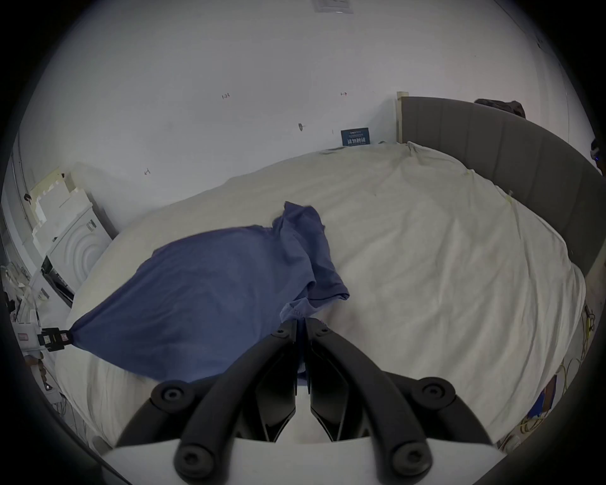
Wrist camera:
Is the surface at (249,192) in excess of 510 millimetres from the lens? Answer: Yes
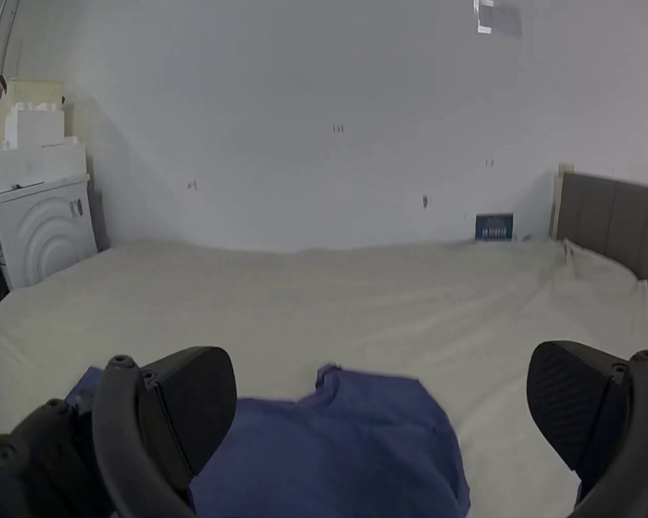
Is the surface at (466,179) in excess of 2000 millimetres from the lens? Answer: No
